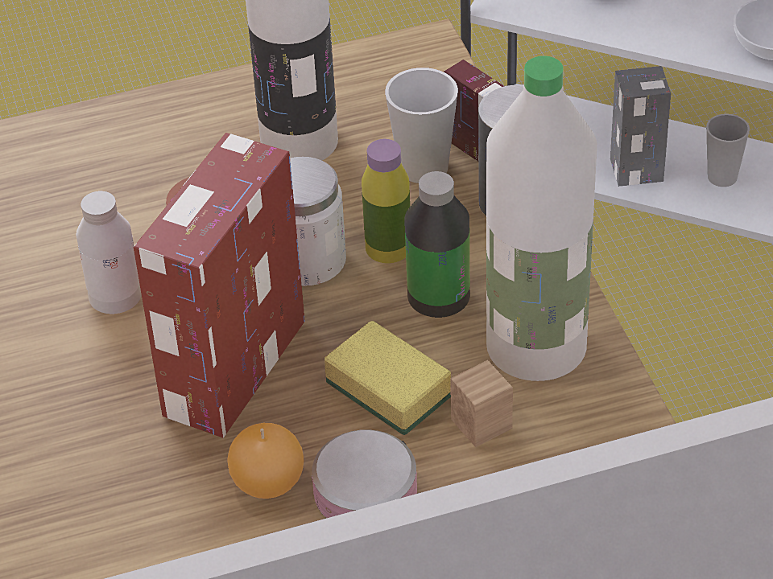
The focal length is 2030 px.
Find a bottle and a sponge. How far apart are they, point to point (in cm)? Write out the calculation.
Bottle: at (437, 248), depth ≈ 175.4 cm
Sponge: at (388, 377), depth ≈ 172.3 cm
Difference across the image ≈ 11.8 cm
Depth difference = 175.4 − 172.3 = 3.1 cm
Straight-line distance = √(difference across the image² + depth difference²) = √(11.8² + 3.1²) = 12.2 cm
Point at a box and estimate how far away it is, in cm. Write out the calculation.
Location: (221, 283)
Edges: (207, 155), (232, 424)
Apparent span = √((232 − 207)² + (424 − 155)²) = 270 px
Physical span ≈ 23.3 cm
Distance from the camera = focal length × physical span / apparent span = 2030 × 23.3 / 270 = 175.2 cm
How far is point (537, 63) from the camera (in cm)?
157.1
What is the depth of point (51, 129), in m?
2.015
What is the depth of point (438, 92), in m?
1.920
